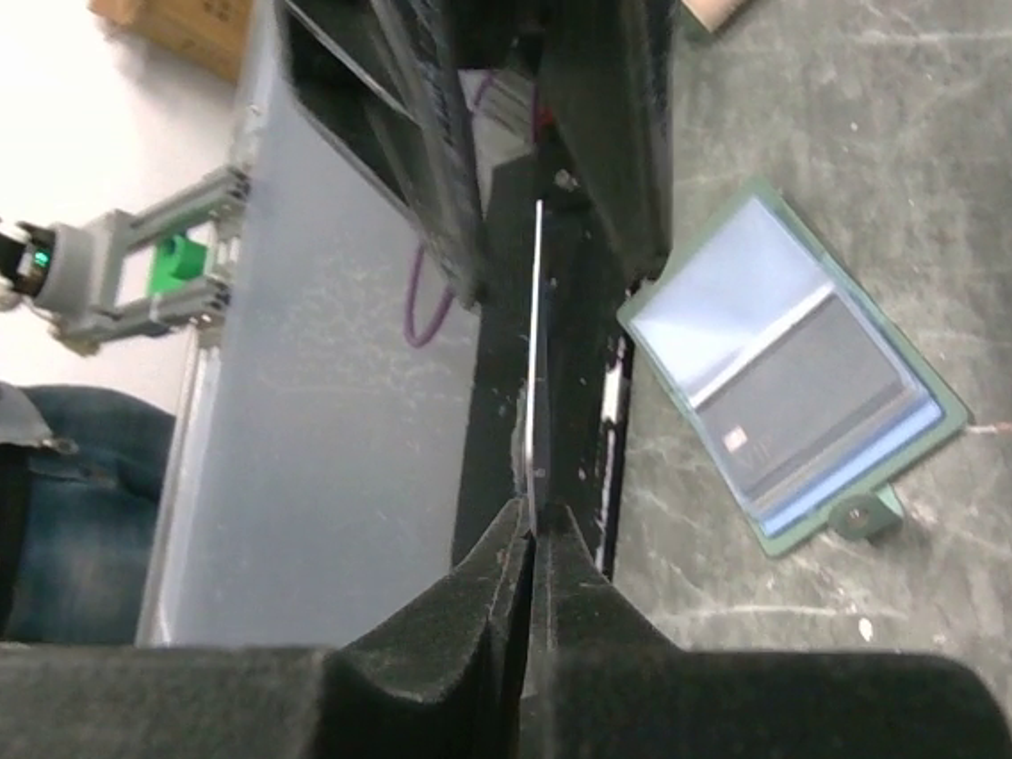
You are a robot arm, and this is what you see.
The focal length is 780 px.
estimated width of the card holder = 9.8 centimeters
the card holder size along longest axis = 14.8 centimeters
